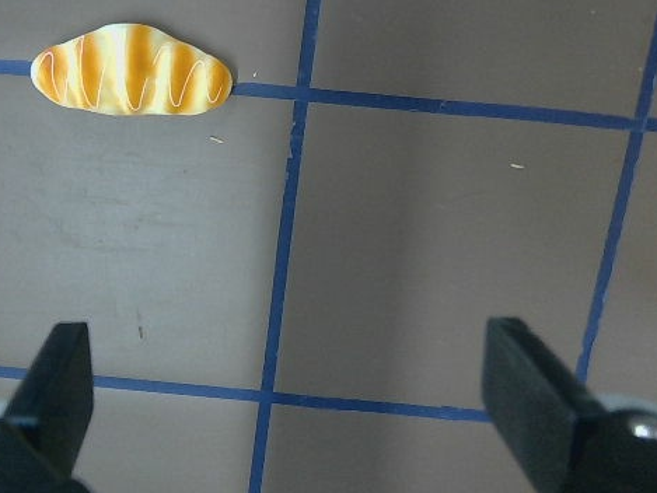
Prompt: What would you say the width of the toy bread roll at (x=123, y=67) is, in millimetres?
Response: 59 millimetres or so.

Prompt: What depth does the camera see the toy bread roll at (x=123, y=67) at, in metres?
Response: I'd estimate 0.430 metres.

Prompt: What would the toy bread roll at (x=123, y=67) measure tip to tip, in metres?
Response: About 0.132 metres.

